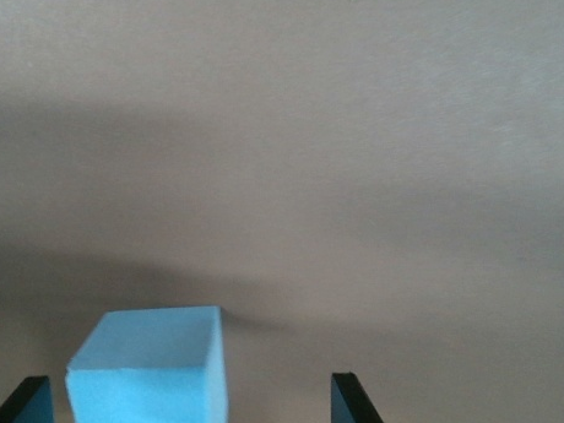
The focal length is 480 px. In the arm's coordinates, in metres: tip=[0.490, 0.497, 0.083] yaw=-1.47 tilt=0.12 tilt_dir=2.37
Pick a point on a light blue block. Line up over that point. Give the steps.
Light blue block: at (145, 381)
Spot straight below the gripper: (216, 294)
Offset right in the image ≈ -0.023 m
Offset up in the image ≈ -0.013 m
Image right, in the arm's axes = (cos(yaw), sin(yaw)) = (cos(-1.47), sin(-1.47)) = (0.101, -0.995)
Image up, in the arm's axes = (-sin(yaw), cos(yaw)) = (0.995, 0.101)
Move = offset right × image right + offset up × image up = -0.023 × (0.101, -0.995) + (-0.013) × (0.995, 0.101) = (-0.015, 0.022) m
Target = tip + move = (0.490, 0.497) + (-0.015, 0.022) = (0.475, 0.519) m
Length of the move = √((-0.015)² + 0.022²) = 0.027 m
Lined up before the move (within 0.02 m)? 0.027 ≥ 0.02, so no
